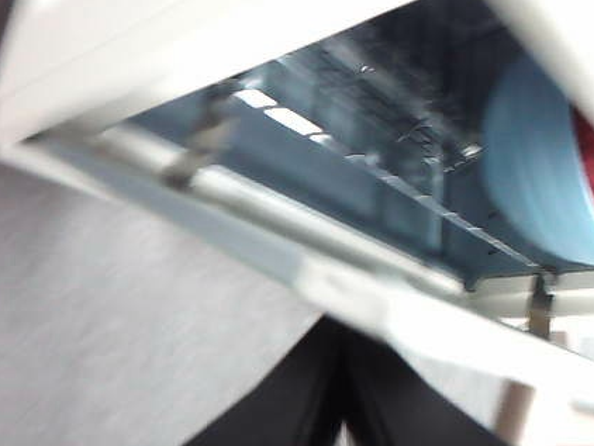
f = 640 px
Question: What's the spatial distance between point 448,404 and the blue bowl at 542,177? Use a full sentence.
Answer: Point 448,404 and the blue bowl at 542,177 sit about 7.2 inches from each other.

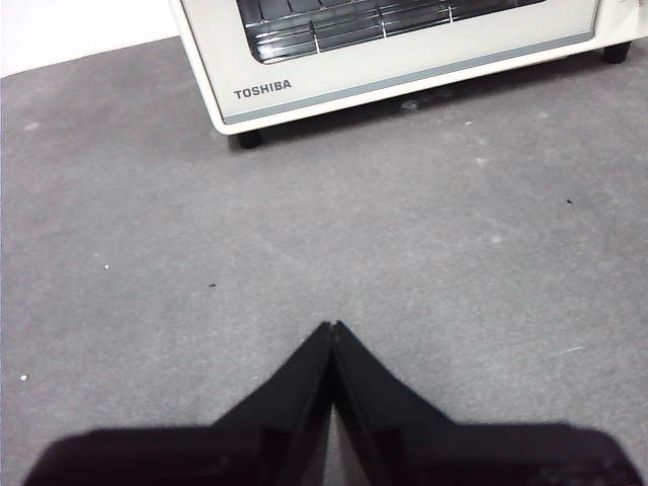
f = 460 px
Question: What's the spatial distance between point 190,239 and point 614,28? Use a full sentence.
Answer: Point 190,239 and point 614,28 sit about 14.0 inches from each other.

